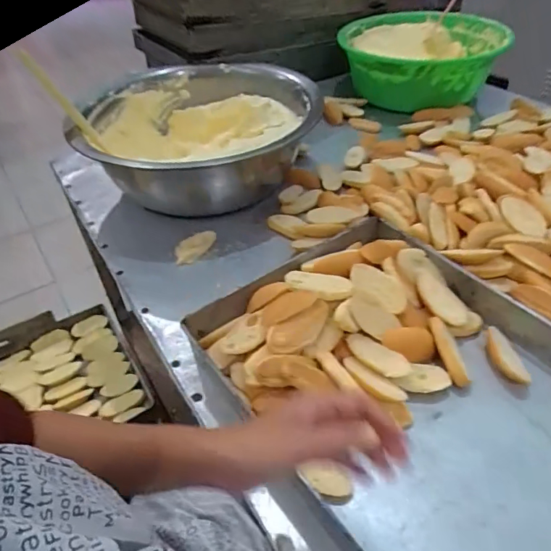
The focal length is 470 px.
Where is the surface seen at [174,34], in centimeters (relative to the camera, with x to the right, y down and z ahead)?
(-24.8, -59.0, 114.0)

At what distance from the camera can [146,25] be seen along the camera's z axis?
4.082ft

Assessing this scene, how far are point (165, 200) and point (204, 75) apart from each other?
15.65 inches

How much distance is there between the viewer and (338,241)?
71.5cm

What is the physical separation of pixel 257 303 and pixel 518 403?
13.56 inches

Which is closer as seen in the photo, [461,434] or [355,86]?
[461,434]

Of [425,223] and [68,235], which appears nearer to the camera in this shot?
[425,223]

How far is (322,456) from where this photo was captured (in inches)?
13.21

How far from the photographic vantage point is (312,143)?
3.600ft

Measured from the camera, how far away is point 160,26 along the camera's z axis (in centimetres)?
117.1

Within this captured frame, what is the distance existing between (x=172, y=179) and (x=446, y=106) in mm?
716

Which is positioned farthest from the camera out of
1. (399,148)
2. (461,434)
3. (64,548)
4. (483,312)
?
(399,148)

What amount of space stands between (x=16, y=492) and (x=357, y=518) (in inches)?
13.71

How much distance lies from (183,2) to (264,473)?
3.578ft

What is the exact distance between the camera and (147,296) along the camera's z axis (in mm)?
736

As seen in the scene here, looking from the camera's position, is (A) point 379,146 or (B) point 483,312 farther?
(A) point 379,146

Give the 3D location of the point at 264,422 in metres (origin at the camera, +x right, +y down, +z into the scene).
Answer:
(-0.008, 0.108, 0.343)

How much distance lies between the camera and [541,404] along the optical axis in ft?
1.818

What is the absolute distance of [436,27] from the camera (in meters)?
1.225

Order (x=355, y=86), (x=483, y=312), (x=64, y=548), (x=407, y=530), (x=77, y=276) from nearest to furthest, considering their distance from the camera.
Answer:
(x=64, y=548) → (x=407, y=530) → (x=483, y=312) → (x=355, y=86) → (x=77, y=276)

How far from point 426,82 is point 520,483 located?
888 mm

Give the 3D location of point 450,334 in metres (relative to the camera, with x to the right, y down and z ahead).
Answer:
(0.232, 0.078, 0.616)

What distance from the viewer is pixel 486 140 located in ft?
3.265
